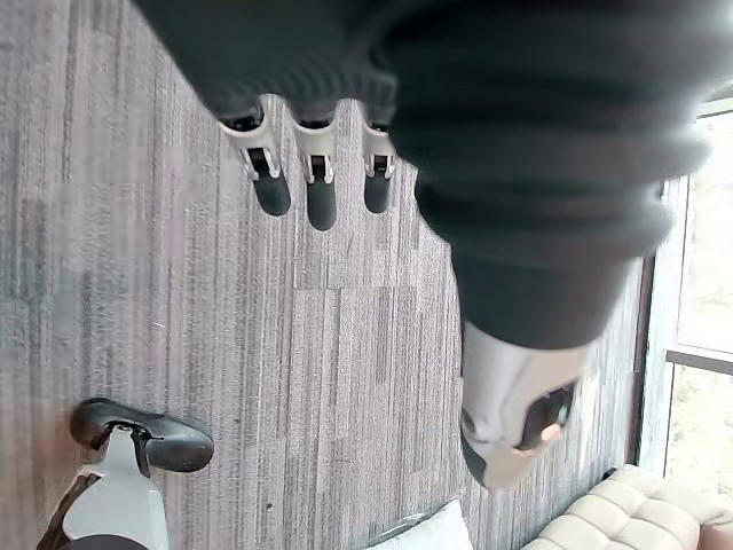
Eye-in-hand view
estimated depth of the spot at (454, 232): 0.067 m.
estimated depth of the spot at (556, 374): 0.078 m.
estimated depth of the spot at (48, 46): 0.415 m.
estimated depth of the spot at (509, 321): 0.072 m.
